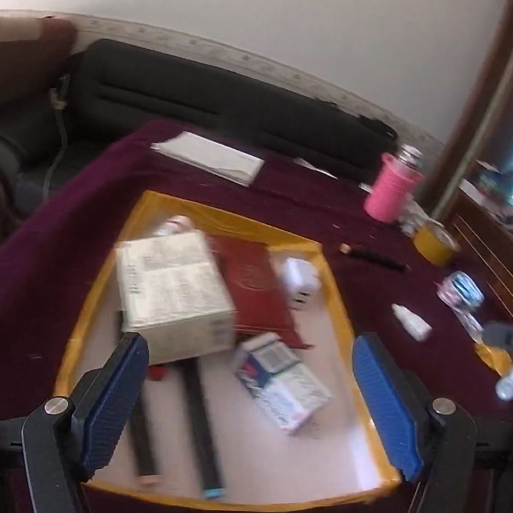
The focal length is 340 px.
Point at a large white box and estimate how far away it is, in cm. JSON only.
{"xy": [172, 295], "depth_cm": 22.6}
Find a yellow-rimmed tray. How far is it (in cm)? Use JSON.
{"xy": [342, 314], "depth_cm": 32.0}
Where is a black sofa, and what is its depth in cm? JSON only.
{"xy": [191, 100], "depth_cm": 144.5}
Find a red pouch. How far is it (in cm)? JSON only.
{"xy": [254, 284], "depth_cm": 32.8}
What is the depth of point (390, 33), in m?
1.466
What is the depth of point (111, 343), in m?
0.241
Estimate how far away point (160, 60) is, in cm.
139.5
